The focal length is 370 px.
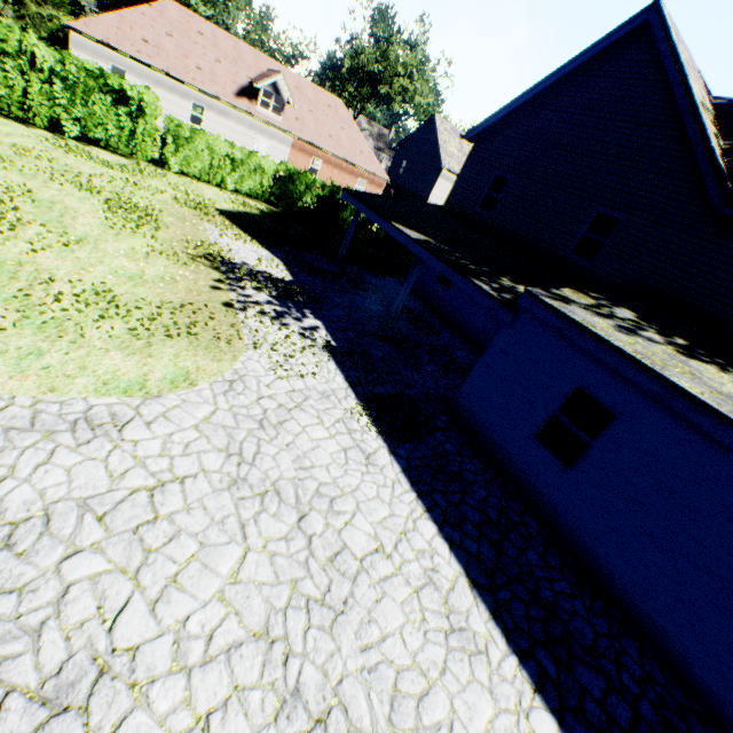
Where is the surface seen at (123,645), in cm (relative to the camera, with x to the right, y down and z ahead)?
(-216, 247, 325)

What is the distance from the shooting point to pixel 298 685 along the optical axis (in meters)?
3.53

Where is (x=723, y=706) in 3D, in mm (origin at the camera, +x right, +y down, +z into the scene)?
(4993, 4752, 5129)

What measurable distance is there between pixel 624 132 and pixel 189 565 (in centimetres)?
1554

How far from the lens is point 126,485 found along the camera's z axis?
443cm

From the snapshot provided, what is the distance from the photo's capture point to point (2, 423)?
442 centimetres

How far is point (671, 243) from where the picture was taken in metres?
10.1

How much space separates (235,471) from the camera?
5234mm

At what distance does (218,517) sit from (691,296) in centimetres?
1223

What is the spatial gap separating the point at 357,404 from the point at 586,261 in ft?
30.9

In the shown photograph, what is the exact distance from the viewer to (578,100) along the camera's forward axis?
12609 mm

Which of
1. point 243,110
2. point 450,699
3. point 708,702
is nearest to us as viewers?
point 450,699

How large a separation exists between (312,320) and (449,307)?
27.0 ft

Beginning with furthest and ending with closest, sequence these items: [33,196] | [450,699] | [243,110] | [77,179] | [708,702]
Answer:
1. [243,110]
2. [77,179]
3. [33,196]
4. [708,702]
5. [450,699]

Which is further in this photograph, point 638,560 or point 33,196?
point 33,196

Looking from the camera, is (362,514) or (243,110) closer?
(362,514)

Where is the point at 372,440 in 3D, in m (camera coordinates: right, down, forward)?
(0.12, 1.44, 7.12)

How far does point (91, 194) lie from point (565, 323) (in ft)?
45.6

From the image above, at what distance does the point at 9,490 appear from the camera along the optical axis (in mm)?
3867

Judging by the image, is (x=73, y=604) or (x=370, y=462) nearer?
(x=73, y=604)

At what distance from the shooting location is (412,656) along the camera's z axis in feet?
13.7

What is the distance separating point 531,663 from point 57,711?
16.4 ft

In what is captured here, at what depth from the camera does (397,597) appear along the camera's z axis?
4.69m
